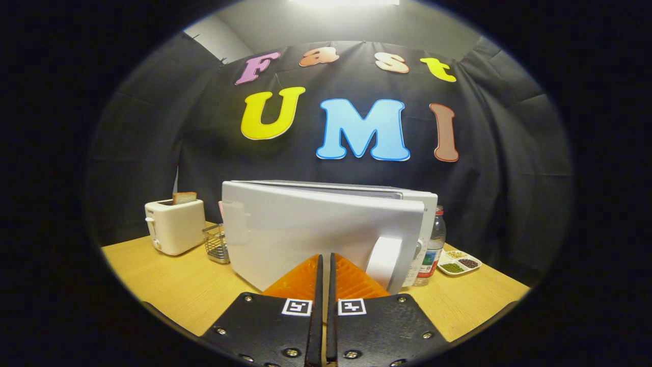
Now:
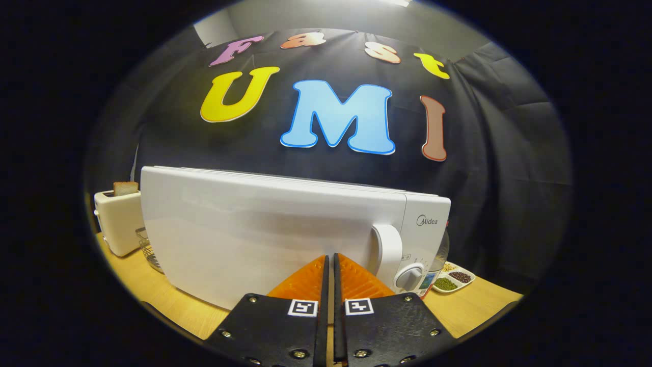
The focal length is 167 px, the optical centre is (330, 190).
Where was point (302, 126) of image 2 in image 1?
[333, 141]
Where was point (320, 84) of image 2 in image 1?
[343, 102]
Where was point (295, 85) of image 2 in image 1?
[322, 105]
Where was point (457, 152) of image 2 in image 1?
[468, 151]
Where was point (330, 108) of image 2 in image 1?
[354, 124]
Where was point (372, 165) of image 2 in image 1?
[393, 170]
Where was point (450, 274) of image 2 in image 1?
[459, 260]
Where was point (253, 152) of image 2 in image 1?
[294, 164]
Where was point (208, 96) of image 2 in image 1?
[245, 115]
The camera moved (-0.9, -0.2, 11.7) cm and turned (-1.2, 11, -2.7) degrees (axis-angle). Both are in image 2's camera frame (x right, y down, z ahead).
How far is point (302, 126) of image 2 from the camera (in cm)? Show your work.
Match in image 1: (333, 141)
Lens distortion: too large to triangulate
Depth by eye ≈ 46.0 cm
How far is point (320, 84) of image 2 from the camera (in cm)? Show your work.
Match in image 1: (343, 102)
Lens distortion: too large to triangulate
Depth by eye ≈ 45.8 cm
